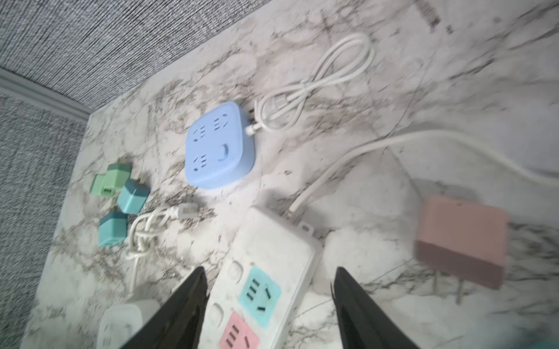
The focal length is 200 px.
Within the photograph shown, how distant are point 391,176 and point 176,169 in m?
0.314

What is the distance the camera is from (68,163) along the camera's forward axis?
0.561m

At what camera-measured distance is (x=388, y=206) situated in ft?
0.559

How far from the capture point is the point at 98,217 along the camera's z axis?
423 mm

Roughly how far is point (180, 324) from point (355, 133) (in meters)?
0.197

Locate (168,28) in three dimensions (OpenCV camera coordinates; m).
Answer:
(-0.199, -0.254, 0.375)

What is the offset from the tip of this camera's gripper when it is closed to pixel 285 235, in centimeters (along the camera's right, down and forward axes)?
(1.1, 0.5, 8.1)

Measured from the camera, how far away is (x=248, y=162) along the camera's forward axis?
0.240 meters

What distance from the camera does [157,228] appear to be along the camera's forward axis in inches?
12.28

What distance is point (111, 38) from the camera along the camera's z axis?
15.85 inches

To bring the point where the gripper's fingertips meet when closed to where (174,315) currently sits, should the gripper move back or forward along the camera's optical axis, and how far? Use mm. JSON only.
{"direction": "back", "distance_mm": 29}

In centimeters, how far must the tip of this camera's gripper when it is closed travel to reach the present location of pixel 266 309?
9.2

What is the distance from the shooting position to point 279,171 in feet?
0.763

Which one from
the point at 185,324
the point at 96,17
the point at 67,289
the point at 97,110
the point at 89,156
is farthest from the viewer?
the point at 97,110

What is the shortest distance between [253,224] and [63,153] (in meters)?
0.685

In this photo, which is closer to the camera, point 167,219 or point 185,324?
point 185,324

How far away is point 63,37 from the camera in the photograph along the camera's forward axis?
0.407m

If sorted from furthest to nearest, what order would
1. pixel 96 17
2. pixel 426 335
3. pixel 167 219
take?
pixel 96 17
pixel 167 219
pixel 426 335

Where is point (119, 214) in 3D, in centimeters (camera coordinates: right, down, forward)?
(-27.9, 7.6, 35.5)

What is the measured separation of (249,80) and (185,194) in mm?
195

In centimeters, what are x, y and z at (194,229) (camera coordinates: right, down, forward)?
(-10.9, 7.8, 27.5)

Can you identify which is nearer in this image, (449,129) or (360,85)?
(449,129)

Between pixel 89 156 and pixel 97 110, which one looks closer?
pixel 89 156

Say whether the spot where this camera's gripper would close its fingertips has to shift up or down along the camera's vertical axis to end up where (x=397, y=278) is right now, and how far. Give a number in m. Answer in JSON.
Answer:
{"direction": "down", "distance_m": 0.030}

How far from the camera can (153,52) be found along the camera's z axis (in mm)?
425

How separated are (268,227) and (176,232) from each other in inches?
7.03

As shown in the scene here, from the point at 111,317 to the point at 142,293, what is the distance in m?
0.039
